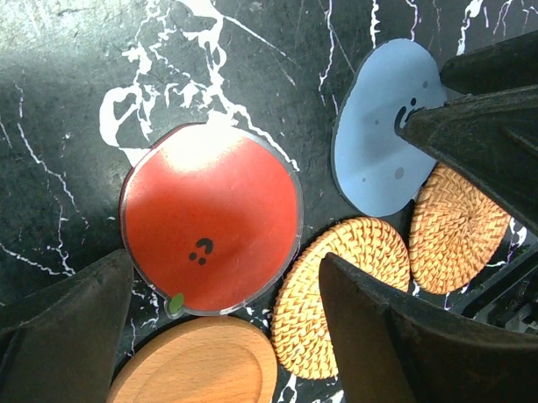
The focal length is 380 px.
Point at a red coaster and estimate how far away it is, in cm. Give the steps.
Pixel: (212, 197)
Endpoints: (139, 271), (281, 160)
Span in the image = √((281 - 139)² + (271 - 160)²) = 180 px
Real span ≈ 7.8 cm
Distance from the camera = focal length · real span / span in the image = 380 · 7.8 / 180 = 16.5 cm
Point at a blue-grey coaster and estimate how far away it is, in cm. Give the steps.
Pixel: (383, 169)
Endpoints: (373, 216), (402, 39)
Span in the image = √((402 - 373)² + (216 - 39)²) = 179 px
Real span ≈ 8.9 cm
Distance from the camera = focal length · real span / span in the image = 380 · 8.9 / 179 = 18.9 cm
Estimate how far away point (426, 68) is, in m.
0.195
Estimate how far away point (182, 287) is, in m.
0.166
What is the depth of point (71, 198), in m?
0.135
